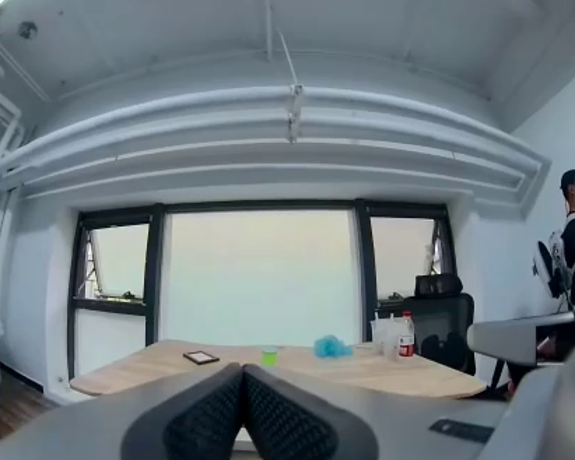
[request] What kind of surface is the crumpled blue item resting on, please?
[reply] A light wood-toned table
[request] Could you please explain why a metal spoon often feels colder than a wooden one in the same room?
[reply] Metal conducts heat away from your hand faster than wood does, so it feels colder even at the same temperature.
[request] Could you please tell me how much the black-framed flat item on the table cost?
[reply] I'm sorry, but the photo doesn't show what it cost, so I can't tell.
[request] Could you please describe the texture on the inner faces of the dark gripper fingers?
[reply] They have a fine, repeating textured pattern of small raised marks.
[request] Check whether the distance from the camera to the point at (241, 188) exceeds 3 metres. Write 1 for yes and 0 for no.
[reply] 0
